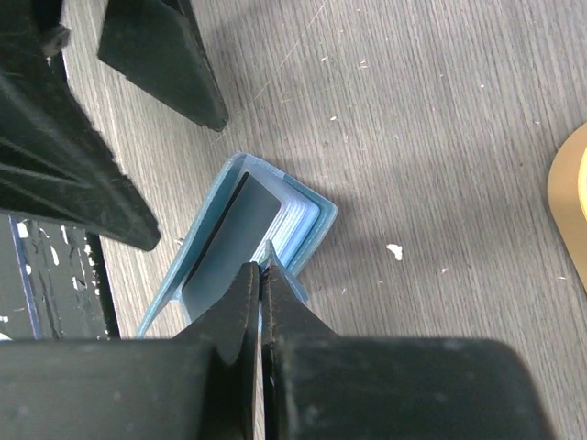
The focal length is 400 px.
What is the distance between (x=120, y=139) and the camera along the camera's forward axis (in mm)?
258

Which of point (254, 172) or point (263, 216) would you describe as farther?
point (254, 172)

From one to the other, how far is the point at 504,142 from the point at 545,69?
0.04 metres

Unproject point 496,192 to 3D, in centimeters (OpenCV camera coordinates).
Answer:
(10.5, -1.5, 21.3)

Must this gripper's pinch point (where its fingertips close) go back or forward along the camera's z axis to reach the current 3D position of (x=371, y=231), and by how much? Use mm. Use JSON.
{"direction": "forward", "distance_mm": 78}

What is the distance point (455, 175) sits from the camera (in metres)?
0.22

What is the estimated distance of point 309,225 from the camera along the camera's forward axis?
17.7 cm

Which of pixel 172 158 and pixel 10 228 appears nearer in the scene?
pixel 172 158

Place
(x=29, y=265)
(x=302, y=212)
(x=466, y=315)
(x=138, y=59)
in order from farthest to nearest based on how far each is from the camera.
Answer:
(x=29, y=265)
(x=466, y=315)
(x=138, y=59)
(x=302, y=212)

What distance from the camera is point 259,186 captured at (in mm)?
198

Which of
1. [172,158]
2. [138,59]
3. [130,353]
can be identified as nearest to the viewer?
[130,353]

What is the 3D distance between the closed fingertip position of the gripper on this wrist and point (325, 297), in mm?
95

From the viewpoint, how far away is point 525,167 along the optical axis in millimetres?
210

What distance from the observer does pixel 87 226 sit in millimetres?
148

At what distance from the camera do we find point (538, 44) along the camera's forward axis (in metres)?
0.21

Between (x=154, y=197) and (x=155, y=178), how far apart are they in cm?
1.3

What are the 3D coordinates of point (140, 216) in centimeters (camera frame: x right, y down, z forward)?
(-5.7, -0.1, 14.3)

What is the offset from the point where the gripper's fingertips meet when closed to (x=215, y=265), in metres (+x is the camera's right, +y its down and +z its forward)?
(-0.027, 0.003, 0.051)

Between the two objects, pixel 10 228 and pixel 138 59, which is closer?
pixel 138 59

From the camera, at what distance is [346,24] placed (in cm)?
22.5

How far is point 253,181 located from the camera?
0.20 metres

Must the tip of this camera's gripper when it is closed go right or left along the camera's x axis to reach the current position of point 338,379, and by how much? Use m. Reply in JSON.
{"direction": "right", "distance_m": 0.017}

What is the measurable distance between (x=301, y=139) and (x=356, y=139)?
1.24 inches

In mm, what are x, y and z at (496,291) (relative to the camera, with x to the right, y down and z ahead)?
(107, 38, 215)

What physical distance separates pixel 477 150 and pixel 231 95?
0.467 feet

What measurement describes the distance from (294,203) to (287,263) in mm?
27

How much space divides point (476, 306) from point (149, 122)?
224 millimetres
